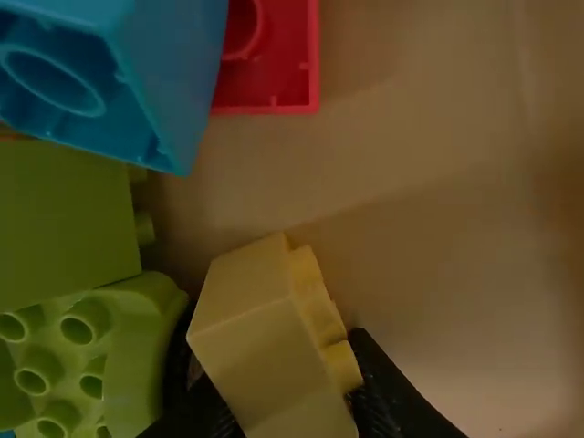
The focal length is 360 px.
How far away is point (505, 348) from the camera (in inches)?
3.60

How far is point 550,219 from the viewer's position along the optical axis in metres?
0.078

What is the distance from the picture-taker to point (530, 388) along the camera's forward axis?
0.095 metres

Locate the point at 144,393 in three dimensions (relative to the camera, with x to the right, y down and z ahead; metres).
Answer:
(-0.032, 0.035, 0.072)

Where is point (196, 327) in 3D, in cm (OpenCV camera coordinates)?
(-1.8, 1.8, 6.2)

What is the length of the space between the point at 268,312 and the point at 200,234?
0.121ft

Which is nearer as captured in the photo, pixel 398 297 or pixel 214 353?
pixel 214 353

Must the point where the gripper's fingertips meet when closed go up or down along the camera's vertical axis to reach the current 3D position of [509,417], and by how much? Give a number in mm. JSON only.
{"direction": "down", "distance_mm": 20}

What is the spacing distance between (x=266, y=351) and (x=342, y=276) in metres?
0.033

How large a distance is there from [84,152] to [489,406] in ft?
0.388

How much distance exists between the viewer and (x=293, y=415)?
0.224 ft

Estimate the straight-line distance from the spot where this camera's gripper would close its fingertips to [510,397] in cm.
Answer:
5.9

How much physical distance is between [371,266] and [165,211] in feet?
0.174

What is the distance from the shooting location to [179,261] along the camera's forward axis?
94 millimetres

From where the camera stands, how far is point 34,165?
6.2 centimetres

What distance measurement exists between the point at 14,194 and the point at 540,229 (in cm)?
10.5

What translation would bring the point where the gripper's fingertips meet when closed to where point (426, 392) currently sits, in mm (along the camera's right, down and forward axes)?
(35, 13, 4)

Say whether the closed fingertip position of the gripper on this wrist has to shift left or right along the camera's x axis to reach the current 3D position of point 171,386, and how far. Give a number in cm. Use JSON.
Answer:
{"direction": "left", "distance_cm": 2.8}

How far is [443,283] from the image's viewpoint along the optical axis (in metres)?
0.087

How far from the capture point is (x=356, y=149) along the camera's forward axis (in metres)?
0.078

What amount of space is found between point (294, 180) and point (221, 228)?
2.2 cm

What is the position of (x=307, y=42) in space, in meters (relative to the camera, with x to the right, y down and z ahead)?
(0.001, -0.031, 0.061)

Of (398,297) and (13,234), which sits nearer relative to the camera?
(13,234)

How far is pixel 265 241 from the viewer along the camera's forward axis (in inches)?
3.36
